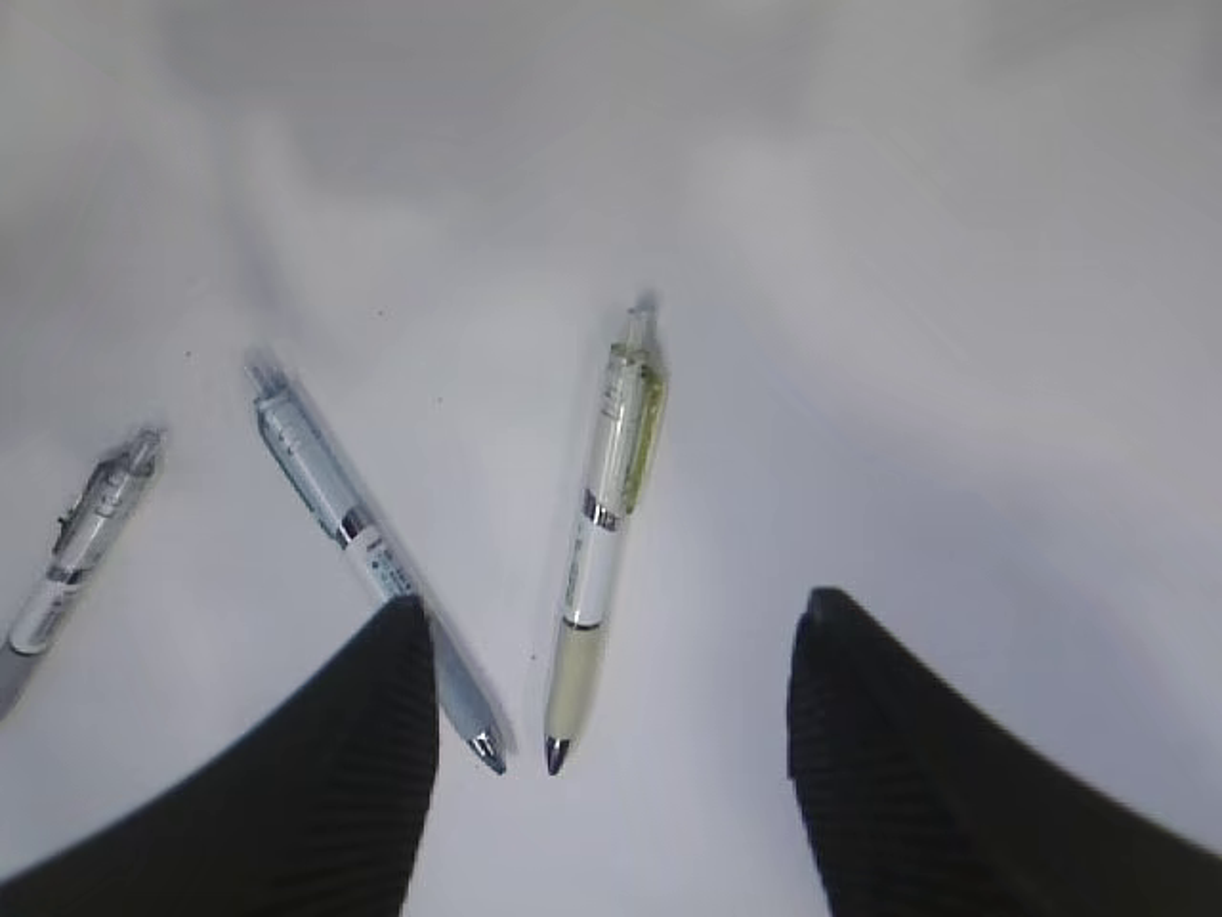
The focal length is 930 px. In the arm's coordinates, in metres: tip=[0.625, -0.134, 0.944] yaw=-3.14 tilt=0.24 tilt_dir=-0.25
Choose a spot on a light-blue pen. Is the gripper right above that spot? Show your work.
Light-blue pen: pixel (298, 447)
Going straight down, the gripper lands at: (716, 328)
Offset right in the image ≈ -0.120 m
Offset up in the image ≈ -0.040 m
Image right, in the arm's axes = (cos(yaw), sin(yaw)) = (cos(-3.14), sin(-3.14)) = (-1.000, -0.002)
Image up, in the arm's axes = (-sin(yaw), cos(yaw)) = (0.002, -1.000)
Move = offset right × image right + offset up × image up = -0.120 × (-1.000, -0.002) + (-0.040) × (0.002, -1.000) = (0.120, 0.040) m
Target = tip + move = (0.625, -0.134) + (0.120, 0.040) = (0.745, -0.094) m
Distance to move = √(0.120² + 0.040²) = 0.126 m
Lined up (within 0.02 m)? 0.126 ≥ 0.02, so no
